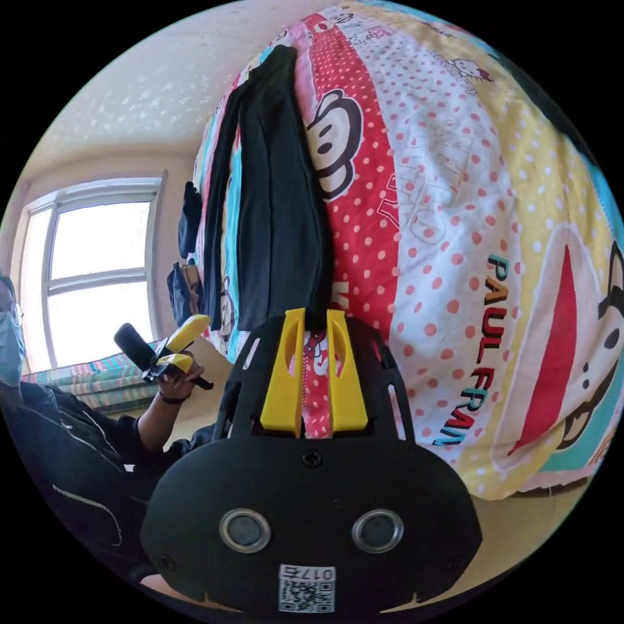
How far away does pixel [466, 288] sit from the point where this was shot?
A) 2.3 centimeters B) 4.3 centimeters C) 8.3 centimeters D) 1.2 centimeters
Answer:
C) 8.3 centimeters
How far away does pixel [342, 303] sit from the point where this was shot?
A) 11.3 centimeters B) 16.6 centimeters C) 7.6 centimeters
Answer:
B) 16.6 centimeters
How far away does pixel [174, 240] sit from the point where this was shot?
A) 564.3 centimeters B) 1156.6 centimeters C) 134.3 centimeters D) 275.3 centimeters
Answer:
C) 134.3 centimeters
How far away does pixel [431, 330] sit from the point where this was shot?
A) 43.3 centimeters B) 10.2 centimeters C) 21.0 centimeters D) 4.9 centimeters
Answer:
B) 10.2 centimeters
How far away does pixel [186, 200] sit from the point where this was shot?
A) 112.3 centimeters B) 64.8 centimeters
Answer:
B) 64.8 centimeters
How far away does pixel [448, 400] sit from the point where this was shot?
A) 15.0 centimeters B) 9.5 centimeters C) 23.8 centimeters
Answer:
B) 9.5 centimeters
